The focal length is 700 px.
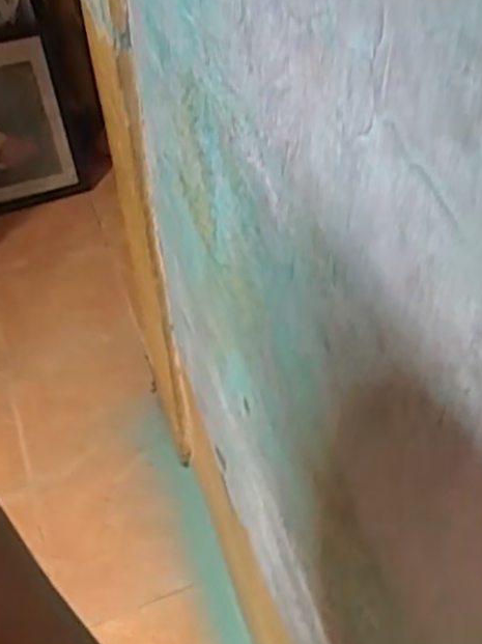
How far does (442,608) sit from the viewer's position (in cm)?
33.1

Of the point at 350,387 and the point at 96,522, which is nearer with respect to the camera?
the point at 350,387

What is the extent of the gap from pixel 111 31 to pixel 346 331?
1.637ft

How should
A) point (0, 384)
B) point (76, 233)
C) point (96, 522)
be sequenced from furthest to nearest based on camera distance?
1. point (76, 233)
2. point (0, 384)
3. point (96, 522)

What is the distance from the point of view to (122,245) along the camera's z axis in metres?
1.854

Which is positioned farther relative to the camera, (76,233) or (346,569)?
(76,233)

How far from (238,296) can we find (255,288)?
5.3 centimetres

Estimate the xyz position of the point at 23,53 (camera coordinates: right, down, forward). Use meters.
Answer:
(-0.534, -0.661, 1.732)

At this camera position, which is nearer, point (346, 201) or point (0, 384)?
point (346, 201)

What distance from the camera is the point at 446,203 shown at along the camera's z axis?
22.3 centimetres

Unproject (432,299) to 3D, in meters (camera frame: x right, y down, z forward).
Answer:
(0.070, -0.008, 0.252)

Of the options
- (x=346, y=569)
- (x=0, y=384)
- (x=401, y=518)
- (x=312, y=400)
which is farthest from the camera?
(x=0, y=384)

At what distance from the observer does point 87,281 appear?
177.8cm

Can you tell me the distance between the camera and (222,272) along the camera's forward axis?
0.587 meters

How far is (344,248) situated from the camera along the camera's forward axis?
0.317 m

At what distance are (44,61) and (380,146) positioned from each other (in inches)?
67.43

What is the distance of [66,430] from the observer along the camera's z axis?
1.527m

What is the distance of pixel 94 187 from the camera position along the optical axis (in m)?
1.915

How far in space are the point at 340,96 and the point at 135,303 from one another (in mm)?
1432

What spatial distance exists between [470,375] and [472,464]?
39mm

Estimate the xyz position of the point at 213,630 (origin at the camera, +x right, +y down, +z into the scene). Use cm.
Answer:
(-4.9, 54.5, 124.9)

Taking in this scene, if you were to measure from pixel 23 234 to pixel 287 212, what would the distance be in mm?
1602

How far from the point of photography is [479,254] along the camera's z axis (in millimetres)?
214
